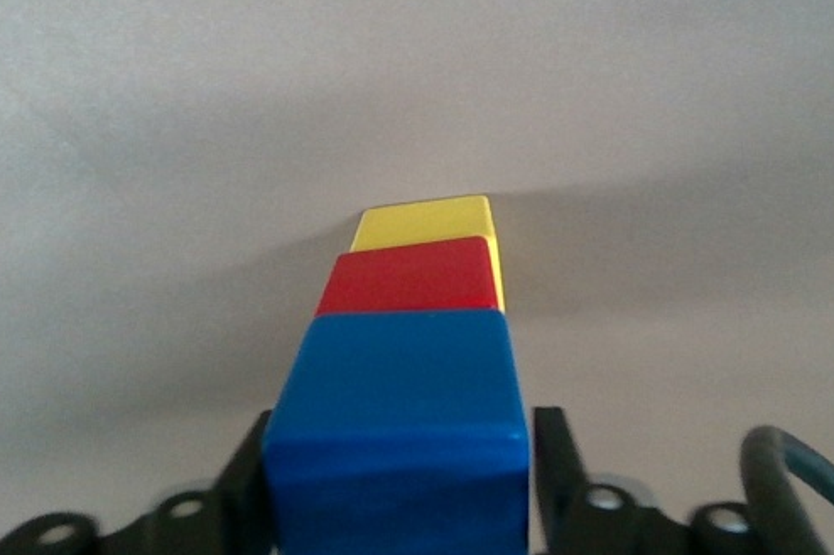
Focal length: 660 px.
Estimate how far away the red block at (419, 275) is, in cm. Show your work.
True span ≈ 4.7 cm
Edge pixels: (330, 279), (492, 272)
Span in pixels = √((492 - 330)² + (279 - 272)²) = 162 px
Depth = focal length · true span / span in pixels = 660 · 4.7 / 162 = 19.1 cm
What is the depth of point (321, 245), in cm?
26.4
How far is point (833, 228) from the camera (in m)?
0.264
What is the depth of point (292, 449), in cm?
11.9
